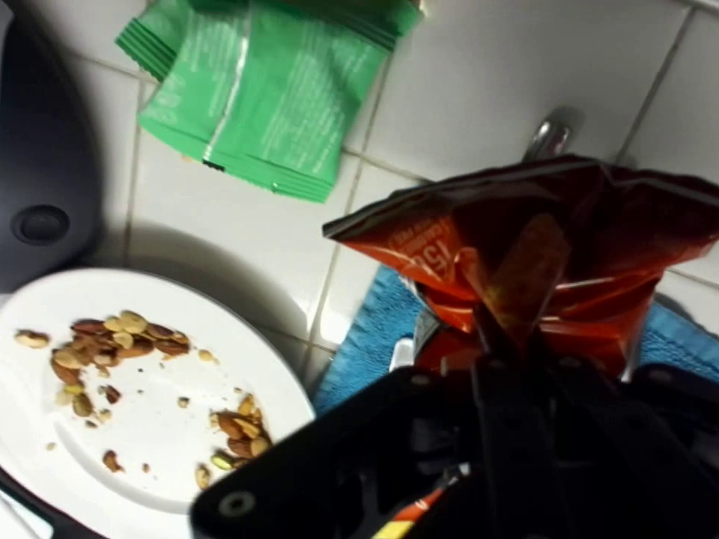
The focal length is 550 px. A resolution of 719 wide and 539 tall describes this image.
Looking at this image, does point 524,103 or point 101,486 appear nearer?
point 524,103

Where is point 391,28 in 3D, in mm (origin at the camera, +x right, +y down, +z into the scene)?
(13, -99, 225)

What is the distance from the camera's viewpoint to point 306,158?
0.234 metres

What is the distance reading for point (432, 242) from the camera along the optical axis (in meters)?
0.146

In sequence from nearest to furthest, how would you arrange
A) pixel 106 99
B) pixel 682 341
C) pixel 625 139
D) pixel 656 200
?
pixel 656 200, pixel 625 139, pixel 682 341, pixel 106 99

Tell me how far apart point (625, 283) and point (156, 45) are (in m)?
0.215

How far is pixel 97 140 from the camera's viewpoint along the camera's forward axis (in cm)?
29.2

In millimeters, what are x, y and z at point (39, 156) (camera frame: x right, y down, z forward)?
(-148, -52, 269)

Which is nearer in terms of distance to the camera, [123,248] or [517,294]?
[517,294]

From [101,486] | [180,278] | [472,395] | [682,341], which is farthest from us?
[101,486]

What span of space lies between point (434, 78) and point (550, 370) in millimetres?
158

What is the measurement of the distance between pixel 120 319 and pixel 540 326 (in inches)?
9.90

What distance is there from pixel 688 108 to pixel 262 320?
9.20 inches

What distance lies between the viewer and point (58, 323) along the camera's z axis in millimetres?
326

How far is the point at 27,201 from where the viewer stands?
0.905 ft

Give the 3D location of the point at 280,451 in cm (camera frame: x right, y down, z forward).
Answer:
(-1.4, 3.2, 9.9)

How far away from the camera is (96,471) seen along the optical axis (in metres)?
0.379

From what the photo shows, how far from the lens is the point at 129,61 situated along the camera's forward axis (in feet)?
0.889

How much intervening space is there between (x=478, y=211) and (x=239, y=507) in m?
0.092

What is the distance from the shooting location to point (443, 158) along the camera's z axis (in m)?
0.252

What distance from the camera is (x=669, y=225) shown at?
13.3 centimetres

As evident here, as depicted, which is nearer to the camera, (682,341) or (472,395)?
(472,395)

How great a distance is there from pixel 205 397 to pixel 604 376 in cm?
26.3
